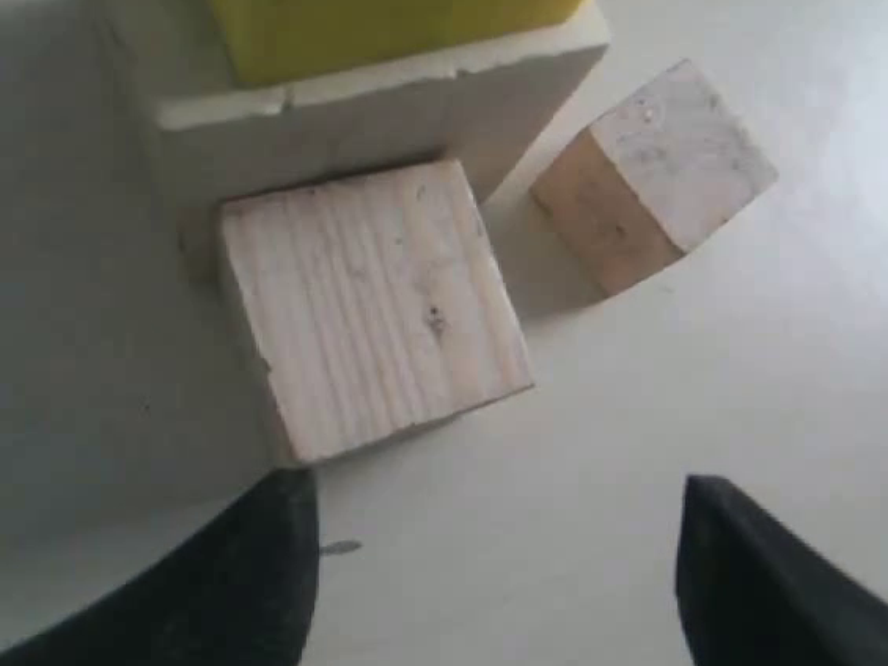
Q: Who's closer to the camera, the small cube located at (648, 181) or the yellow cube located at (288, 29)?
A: the yellow cube
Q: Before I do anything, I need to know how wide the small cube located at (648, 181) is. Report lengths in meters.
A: approx. 0.053 metres
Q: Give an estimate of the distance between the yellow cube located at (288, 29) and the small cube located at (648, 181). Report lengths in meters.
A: approx. 0.100 metres
